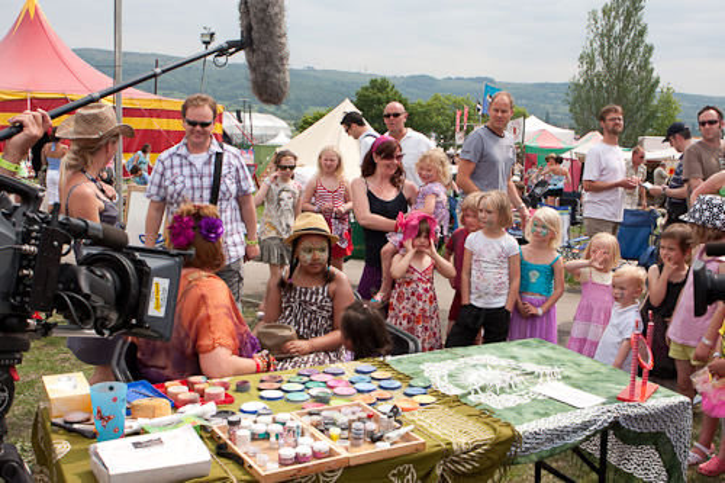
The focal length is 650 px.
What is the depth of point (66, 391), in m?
2.193
